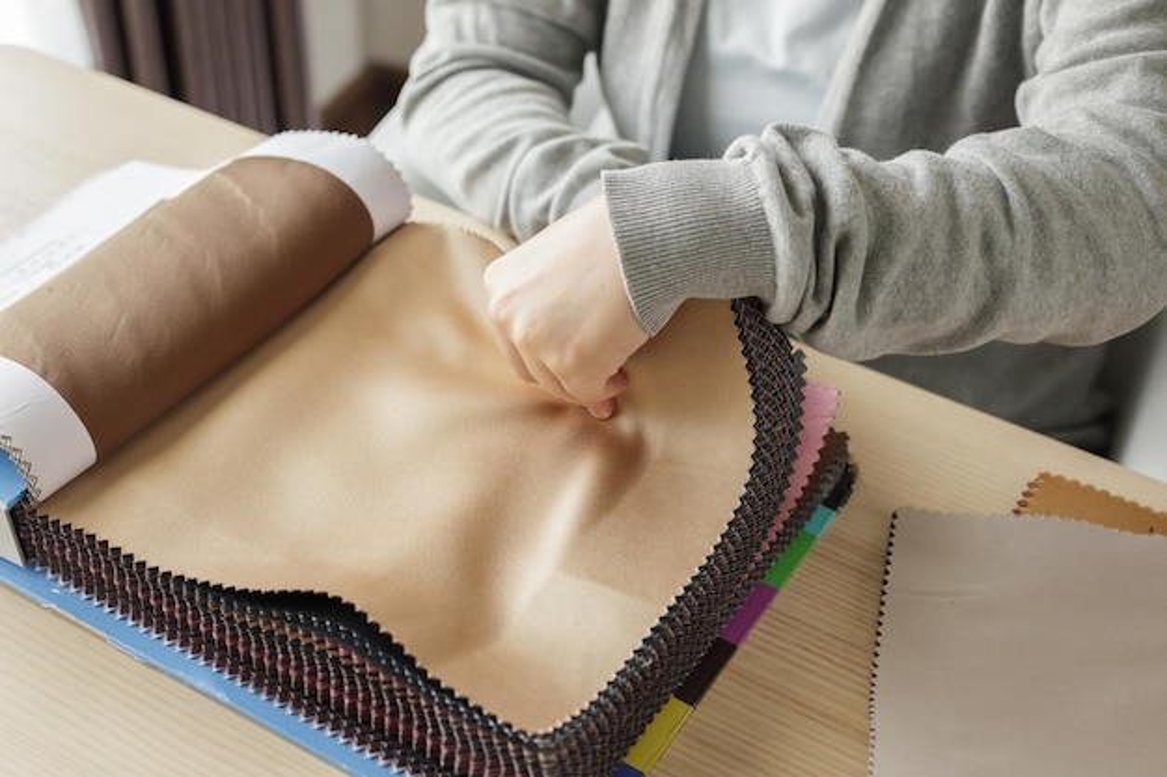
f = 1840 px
**How wide does the ribbed cuff at pixel [688, 235] measure?
[1] 3.5 centimeters
[2] 7.8 centimeters
[3] 11.6 centimeters
[4] 5.3 centimeters**
[2]

